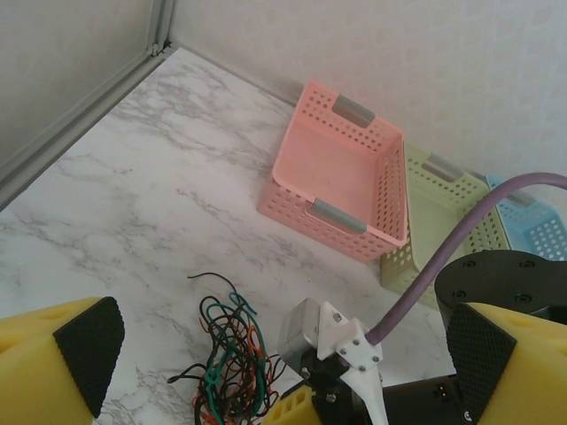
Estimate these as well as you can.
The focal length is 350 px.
the blue basket at pixel (534, 227) / the pink basket at pixel (335, 188) distance	510 mm.
estimated depth of the blue basket at pixel (534, 227)	769 mm.
the pink basket at pixel (335, 188) breadth	234 mm.
distance from camera to the pale green basket at pixel (444, 190)	698 mm.
the pink basket at pixel (335, 188) depth	604 mm.
